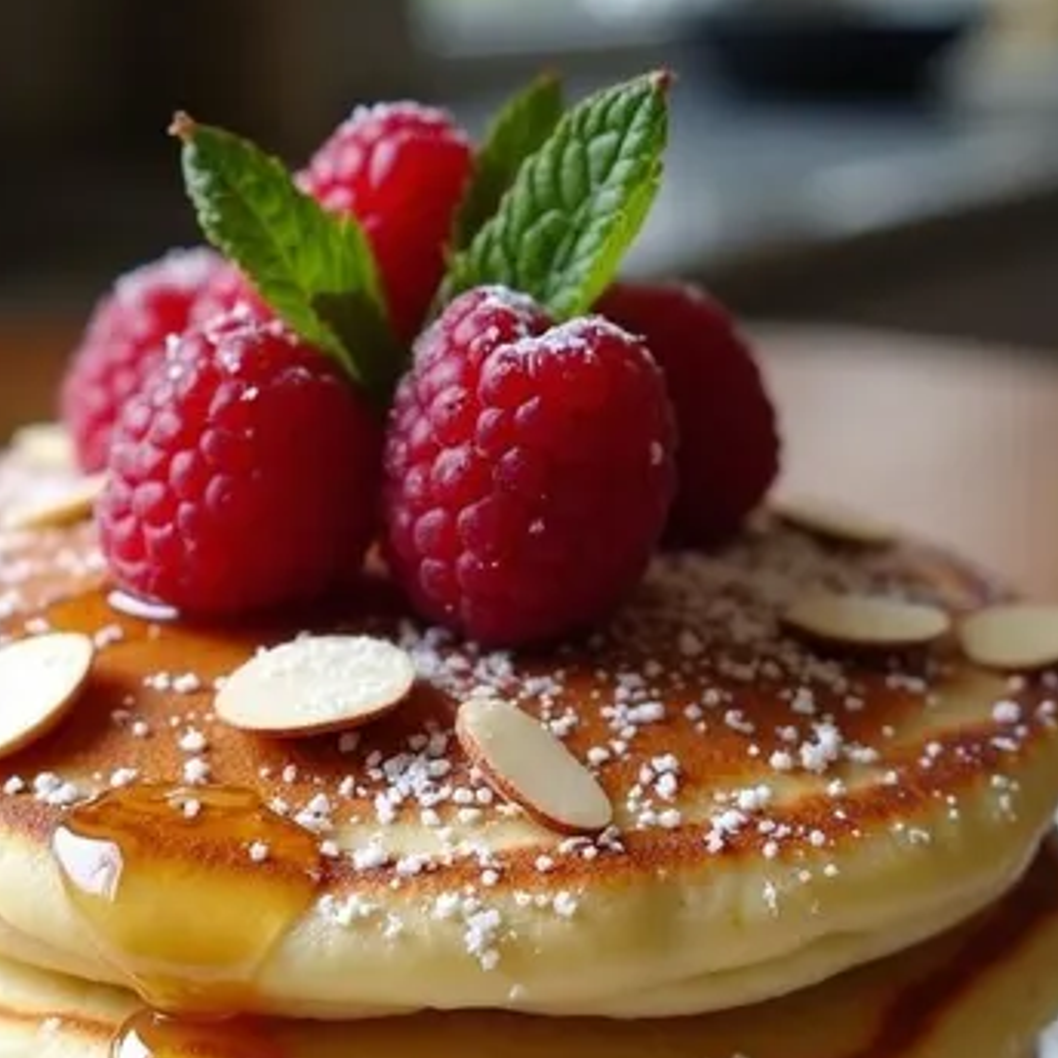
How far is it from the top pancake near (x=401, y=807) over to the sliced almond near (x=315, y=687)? 1.3 centimetres
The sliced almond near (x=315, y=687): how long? 1.5 centimetres
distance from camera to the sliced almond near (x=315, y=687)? 30.0 centimetres
